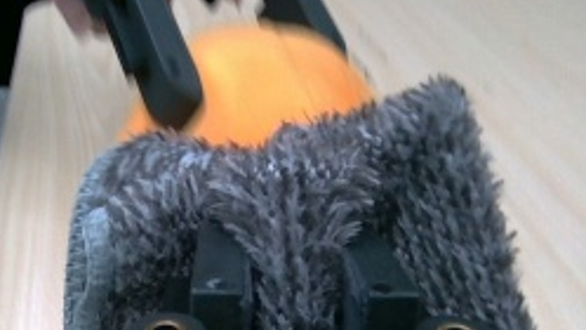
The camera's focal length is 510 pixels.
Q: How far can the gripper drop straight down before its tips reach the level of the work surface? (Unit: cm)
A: 11.6 cm
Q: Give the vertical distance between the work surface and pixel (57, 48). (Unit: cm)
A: 0.0 cm
